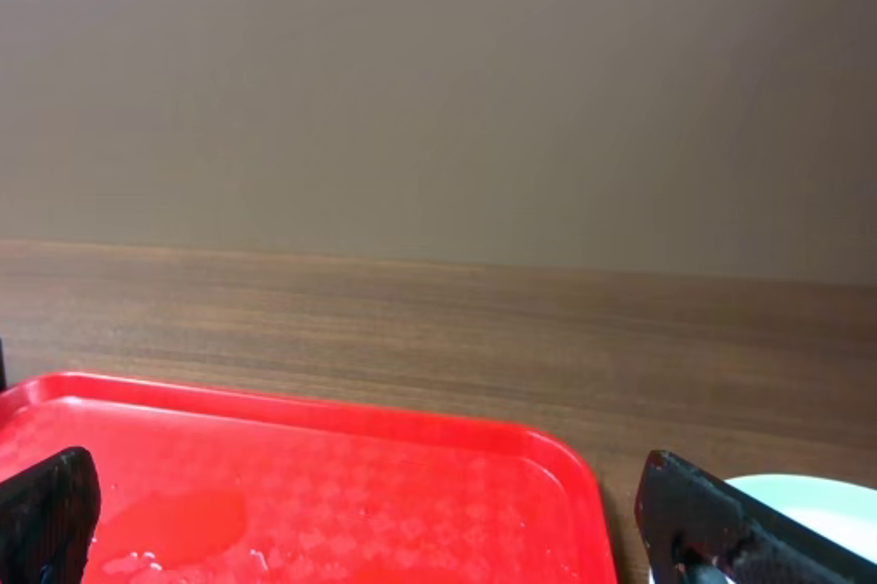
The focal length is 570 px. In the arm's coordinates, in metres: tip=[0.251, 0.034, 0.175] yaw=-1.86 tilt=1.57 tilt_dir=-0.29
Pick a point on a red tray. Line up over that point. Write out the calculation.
Red tray: pixel (266, 489)
Going straight down, the gripper lands: below the picture
Offset right in the picture ≈ -0.065 m
Offset up in the picture ≈ 0.176 m
Picture right, in the arm's axes = (cos(yaw), sin(yaw)) = (cos(-1.86), sin(-1.86)) = (-0.285, -0.958)
Picture up, in the arm's axes = (-sin(yaw), cos(yaw)) = (0.958, -0.285)
Move = offset right × picture right + offset up × picture up = -0.065 × (-0.285, -0.958) + 0.176 × (0.958, -0.285) = (0.187, 0.012) m
Goal = tip + move = (0.251, 0.034) + (0.187, 0.012) = (0.438, 0.046) m
Length of the move = √(0.187² + 0.012²) = 0.187 m
Lined up to begin with (within 0.02 m)? 0.187 ≥ 0.02, so no
